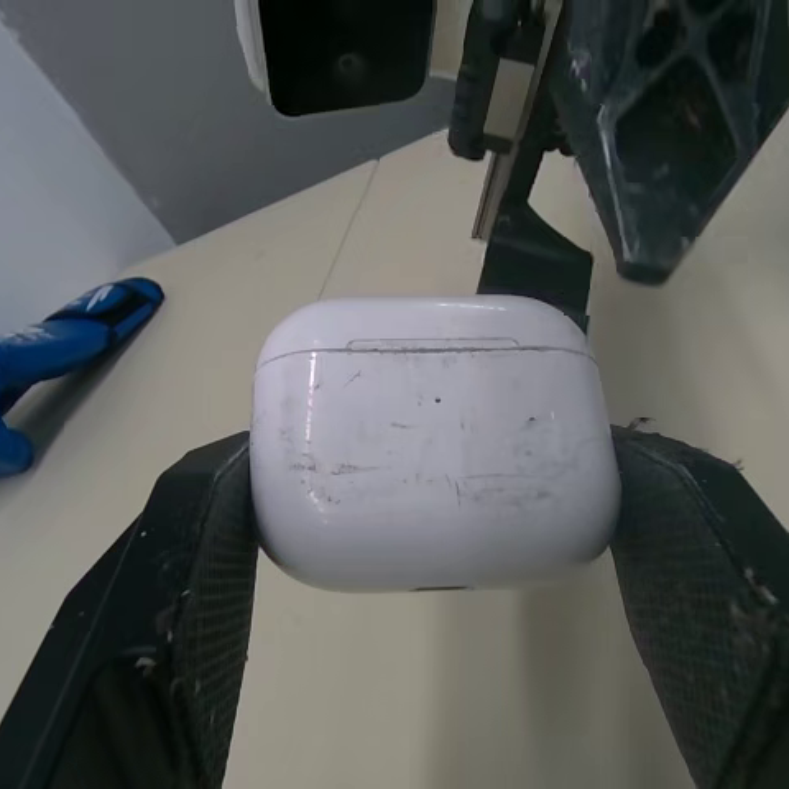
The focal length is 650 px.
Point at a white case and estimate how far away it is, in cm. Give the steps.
Location: (433, 447)
Opposite edges: (252, 448), (610, 438)
Size in the image = √((610 − 252)² + (448 − 438)²) = 358 px
Real size ≈ 4.8 cm
Distance from the camera = focal length × real size / size in the image = 650 × 4.8 / 358 = 8.7 cm
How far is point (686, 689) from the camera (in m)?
0.071
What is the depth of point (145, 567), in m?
0.065
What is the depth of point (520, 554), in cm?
8.2
